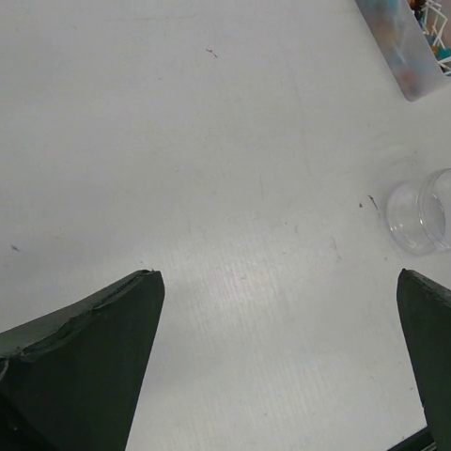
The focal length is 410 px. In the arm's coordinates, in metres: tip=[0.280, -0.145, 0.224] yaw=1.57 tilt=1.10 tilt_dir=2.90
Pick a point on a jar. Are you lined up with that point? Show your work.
Jar: pixel (439, 209)
Going straight down, the gripper lands at: (174, 290)
Error right in the image ≈ 0.283 m
Error up in the image ≈ 0.091 m
Image right, in the arm's axes = (cos(yaw), sin(yaw)) = (cos(1.57), sin(1.57)) = (0.001, 1.000)
Image up, in the arm's axes = (-sin(yaw), cos(yaw)) = (-1.000, 0.001)
Move = error right × image right + error up × image up = 0.283 × (0.001, 1.000) + 0.091 × (-1.000, 0.001) = (-0.091, 0.283) m
Goal = tip + move = (0.280, -0.145) + (-0.091, 0.283) = (0.189, 0.138) m
Length of the move = √((-0.091)² + 0.283²) = 0.297 m
Lined up (within 0.02 m)? 0.297 ≥ 0.02, so no
